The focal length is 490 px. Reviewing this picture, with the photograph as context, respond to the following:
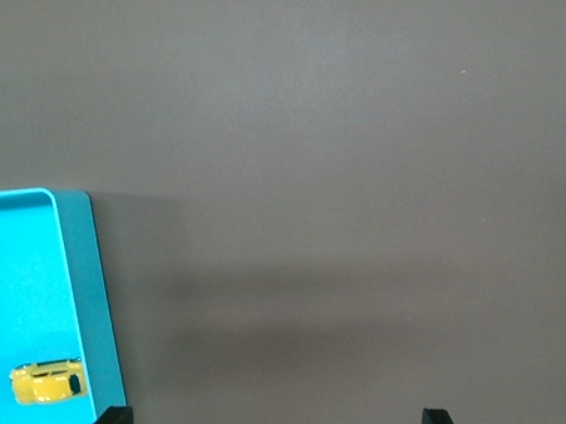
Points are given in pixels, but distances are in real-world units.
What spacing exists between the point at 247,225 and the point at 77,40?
0.29 meters

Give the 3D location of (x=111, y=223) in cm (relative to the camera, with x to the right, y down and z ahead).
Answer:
(-20.9, 1.5, 60.4)

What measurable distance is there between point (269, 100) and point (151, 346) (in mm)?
341

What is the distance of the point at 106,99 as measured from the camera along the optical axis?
23.08 inches

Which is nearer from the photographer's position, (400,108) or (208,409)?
(400,108)

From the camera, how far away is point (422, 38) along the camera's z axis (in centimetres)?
56.7

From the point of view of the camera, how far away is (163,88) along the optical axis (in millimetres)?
583

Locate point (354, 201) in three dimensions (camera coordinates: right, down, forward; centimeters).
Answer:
(8.8, -1.3, 59.2)

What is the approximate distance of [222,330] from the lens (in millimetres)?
617

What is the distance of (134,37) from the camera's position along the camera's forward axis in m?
0.58

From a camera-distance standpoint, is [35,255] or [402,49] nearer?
[402,49]

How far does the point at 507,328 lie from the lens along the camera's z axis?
60.6 cm

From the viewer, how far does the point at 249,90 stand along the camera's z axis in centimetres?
58.0

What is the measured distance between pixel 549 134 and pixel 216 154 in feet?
1.32

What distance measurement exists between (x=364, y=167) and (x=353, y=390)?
290 mm

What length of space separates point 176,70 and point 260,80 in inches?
3.86

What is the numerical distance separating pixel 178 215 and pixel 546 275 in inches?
18.44

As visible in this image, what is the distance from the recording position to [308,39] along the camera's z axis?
0.57 m

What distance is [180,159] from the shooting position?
23.32 inches

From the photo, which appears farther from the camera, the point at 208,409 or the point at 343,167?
the point at 208,409

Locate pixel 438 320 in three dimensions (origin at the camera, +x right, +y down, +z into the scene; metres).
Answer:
(0.200, 0.139, 0.608)
